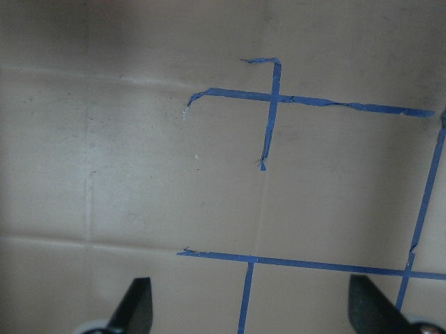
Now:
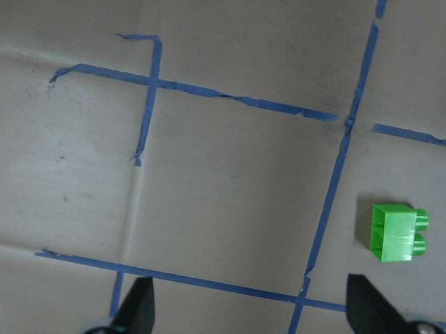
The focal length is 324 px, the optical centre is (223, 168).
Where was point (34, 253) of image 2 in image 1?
[177, 253]
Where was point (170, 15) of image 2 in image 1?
[288, 39]
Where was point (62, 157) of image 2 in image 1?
[198, 169]
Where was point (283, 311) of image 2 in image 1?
[392, 283]
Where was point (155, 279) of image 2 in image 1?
[280, 266]
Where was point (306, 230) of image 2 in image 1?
[409, 213]
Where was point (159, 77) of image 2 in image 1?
[280, 93]
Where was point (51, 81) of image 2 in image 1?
[187, 105]
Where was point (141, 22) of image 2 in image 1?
[263, 47]
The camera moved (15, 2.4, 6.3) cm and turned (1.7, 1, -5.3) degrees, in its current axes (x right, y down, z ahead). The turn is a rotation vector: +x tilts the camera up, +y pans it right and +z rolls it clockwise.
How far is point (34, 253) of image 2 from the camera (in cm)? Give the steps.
In image 1: (177, 253)
Lens distortion: small
Corrected for the turn = (177, 253) rotated by (-1.7, -1, 5.3) degrees = (163, 259)
Disparity in x = 163 - 34 = 129 px
Pixels from centre = 163 - 223 = -60 px
Depth = (focal length * move right - pixels from centre * move ahead) / disparity = (324 * 15 - (-60) * 6.3) / 129 = (4860 - (-378)) / 129 = 5238 / 129 = 40.6 cm
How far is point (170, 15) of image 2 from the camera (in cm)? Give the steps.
In image 1: (288, 39)
Lens distortion: small
Corrected for the turn = (288, 39) rotated by (-1.7, -1, 5.3) degrees = (292, 57)
Disparity in x = 292 - 170 = 122 px
Pixels from centre = 292 - 223 = 69 px
Depth = (focal length * move right - pixels from centre * move ahead) / disparity = (324 * 15 - 69 * 6.3) / 122 = (4860 - 434.7) / 122 = 4425.3 / 122 = 36.3 cm
